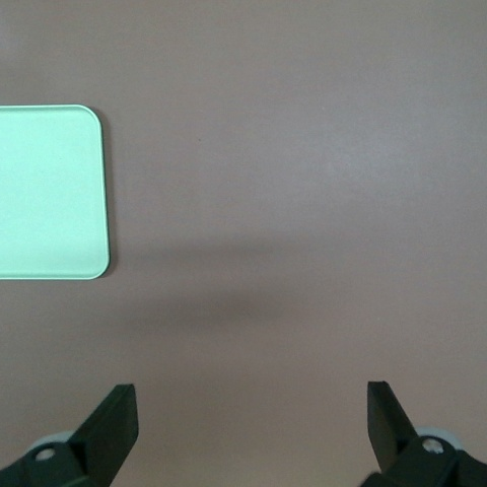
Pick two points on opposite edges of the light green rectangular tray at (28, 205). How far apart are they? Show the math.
Real size ≈ 26.6 cm
Opposite edges: (29, 107), (29, 278)
Size in the image = 278 - 107 = 171 px
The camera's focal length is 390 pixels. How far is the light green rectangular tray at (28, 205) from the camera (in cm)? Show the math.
Depth = focal length × real size / size in the image = 390 × 26.6 / 171 = 60.7 cm
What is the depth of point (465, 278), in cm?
59.9
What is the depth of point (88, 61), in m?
0.581
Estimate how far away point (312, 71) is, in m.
0.570
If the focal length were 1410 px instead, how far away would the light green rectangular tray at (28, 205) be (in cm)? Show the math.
Depth = focal length × real size / size in the image = 1410 × 26.6 / 171 = 219.3 cm
